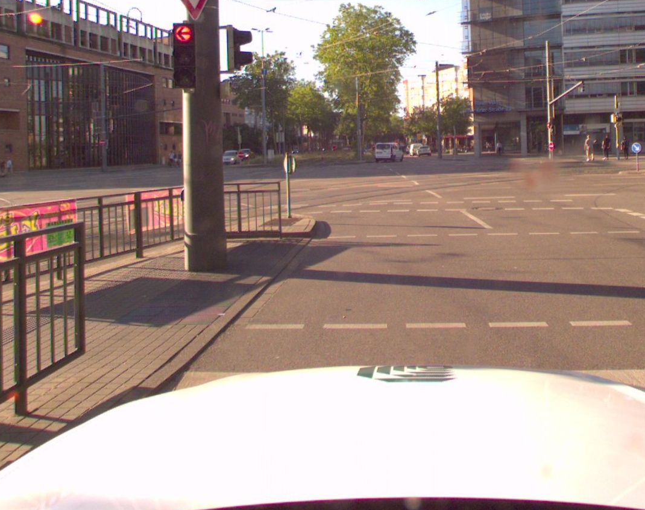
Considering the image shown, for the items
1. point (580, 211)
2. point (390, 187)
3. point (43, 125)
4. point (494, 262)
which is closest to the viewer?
point (494, 262)

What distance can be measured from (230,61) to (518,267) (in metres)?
4.48

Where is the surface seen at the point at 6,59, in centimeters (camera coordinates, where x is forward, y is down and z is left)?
(6081, -1960, 3131)

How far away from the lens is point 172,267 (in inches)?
321

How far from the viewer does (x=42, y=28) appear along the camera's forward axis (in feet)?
218

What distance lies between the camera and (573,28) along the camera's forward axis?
53.8 metres

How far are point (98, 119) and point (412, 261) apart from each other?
62.4 meters

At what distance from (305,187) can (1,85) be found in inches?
1972

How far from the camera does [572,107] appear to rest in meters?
55.3

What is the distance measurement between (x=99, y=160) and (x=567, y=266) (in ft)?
232

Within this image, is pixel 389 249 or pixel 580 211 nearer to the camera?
pixel 389 249

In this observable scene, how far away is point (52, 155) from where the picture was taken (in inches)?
2624

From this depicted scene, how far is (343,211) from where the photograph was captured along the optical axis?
46.9 feet

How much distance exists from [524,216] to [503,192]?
598cm

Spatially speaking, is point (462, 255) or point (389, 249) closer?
point (462, 255)

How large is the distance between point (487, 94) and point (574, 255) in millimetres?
57051

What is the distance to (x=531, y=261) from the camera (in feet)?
24.7

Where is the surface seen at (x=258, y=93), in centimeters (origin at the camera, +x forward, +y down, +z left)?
(6993, -1919, 748)

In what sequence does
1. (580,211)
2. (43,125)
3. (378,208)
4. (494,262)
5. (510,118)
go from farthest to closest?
(43,125) > (510,118) > (378,208) > (580,211) > (494,262)

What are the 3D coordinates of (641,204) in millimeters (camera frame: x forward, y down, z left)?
(13407, -1126, -7809)

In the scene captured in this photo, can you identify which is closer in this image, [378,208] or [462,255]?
[462,255]

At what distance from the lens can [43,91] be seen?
6521cm

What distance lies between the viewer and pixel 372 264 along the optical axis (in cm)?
802
